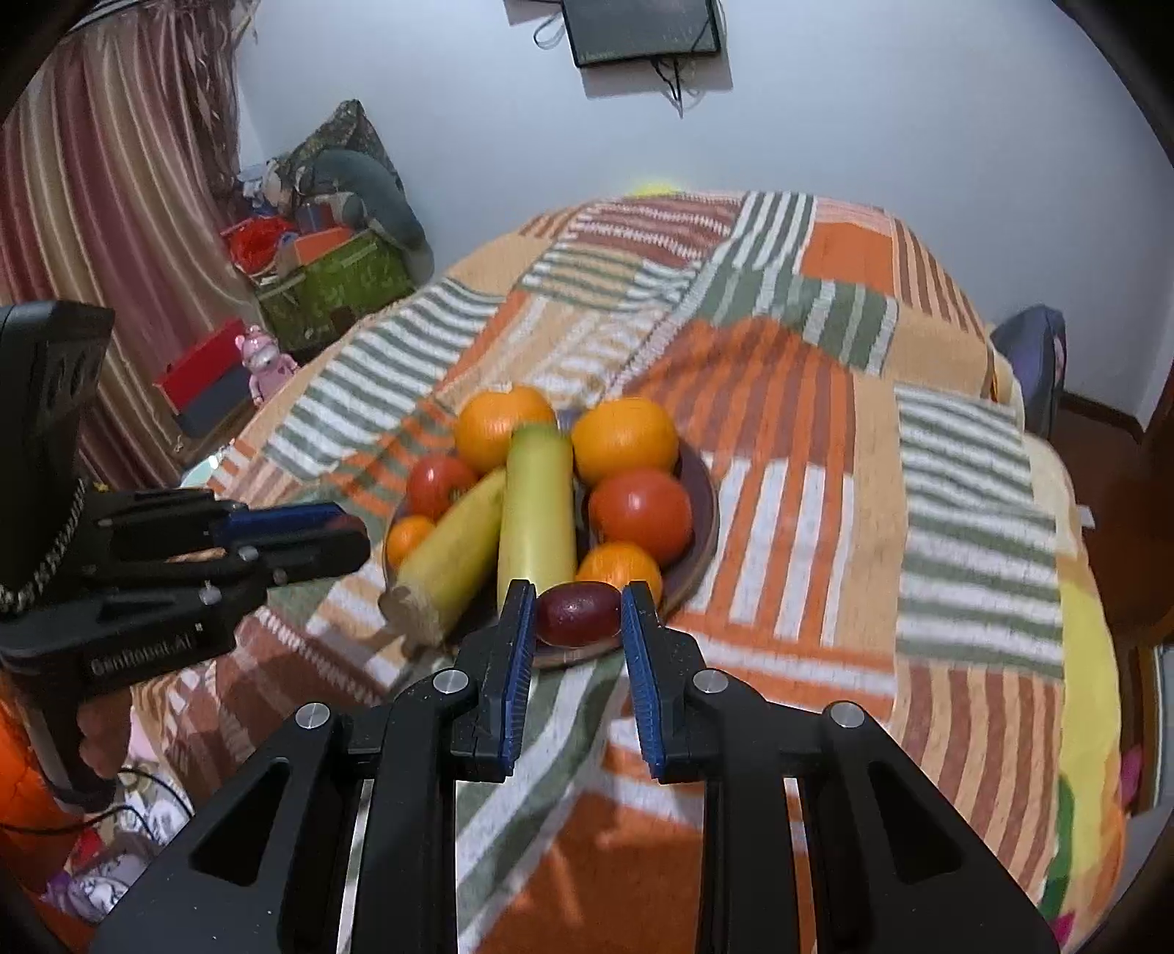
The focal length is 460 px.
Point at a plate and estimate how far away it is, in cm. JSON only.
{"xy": [682, 574], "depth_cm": 20.5}
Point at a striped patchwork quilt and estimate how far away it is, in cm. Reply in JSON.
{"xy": [902, 564], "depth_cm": 19.0}
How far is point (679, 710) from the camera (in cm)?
7.4
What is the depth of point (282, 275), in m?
1.185
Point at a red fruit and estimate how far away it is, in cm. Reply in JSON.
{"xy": [438, 478], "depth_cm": 24.8}
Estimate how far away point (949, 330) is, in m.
0.320
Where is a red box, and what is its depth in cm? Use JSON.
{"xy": [205, 362], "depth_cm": 77.1}
